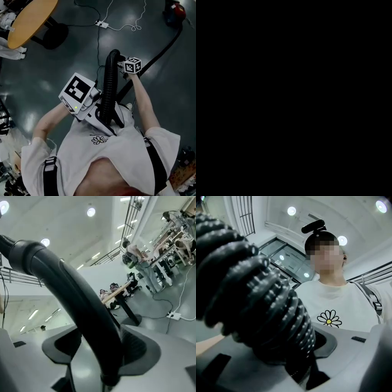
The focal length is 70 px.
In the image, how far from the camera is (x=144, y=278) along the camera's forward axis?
1.72 m

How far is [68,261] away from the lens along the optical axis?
6383 mm

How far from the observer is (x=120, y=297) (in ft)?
4.01

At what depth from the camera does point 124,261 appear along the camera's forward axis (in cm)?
167.1

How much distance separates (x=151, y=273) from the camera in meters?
1.50

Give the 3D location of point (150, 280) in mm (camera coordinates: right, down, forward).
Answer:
(1458, -379, 1616)

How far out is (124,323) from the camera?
62.55 inches

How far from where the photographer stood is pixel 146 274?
5.300ft

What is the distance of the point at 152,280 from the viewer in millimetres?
1544

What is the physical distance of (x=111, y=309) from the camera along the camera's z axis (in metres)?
3.35
